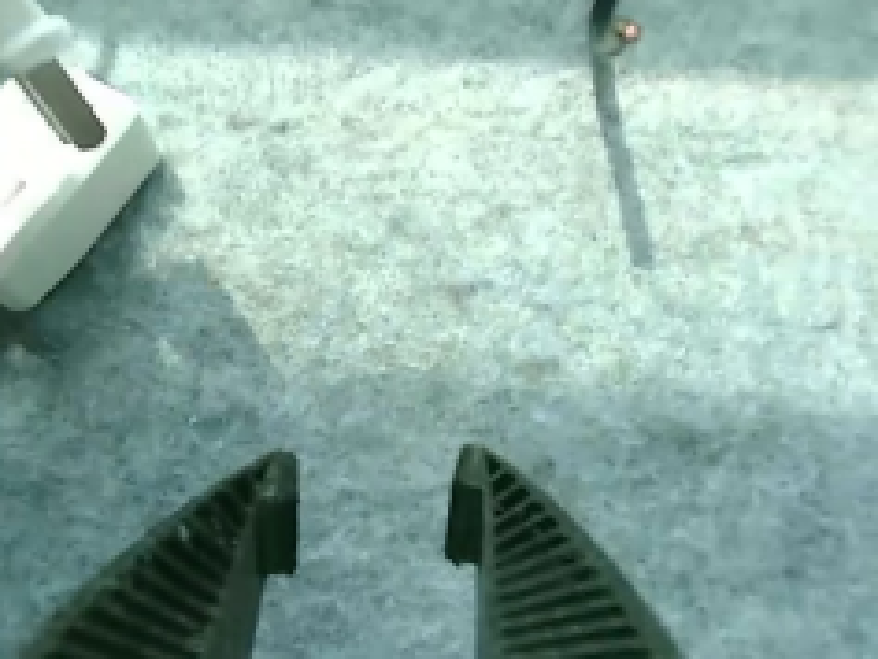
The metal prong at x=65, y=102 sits 4.9 in from the camera.
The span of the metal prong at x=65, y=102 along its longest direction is 0.7 in.
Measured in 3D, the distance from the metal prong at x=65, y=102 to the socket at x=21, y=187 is 1.3 in.
